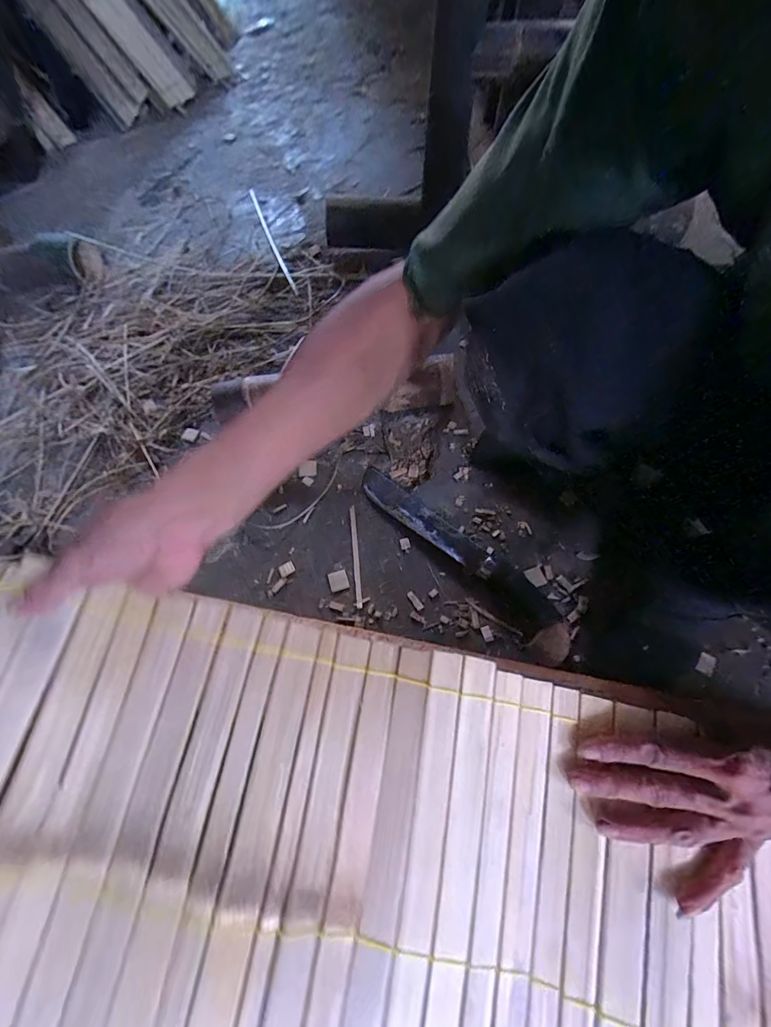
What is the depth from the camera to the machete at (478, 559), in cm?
50.5
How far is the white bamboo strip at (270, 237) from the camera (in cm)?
79.7
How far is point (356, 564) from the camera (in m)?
0.517
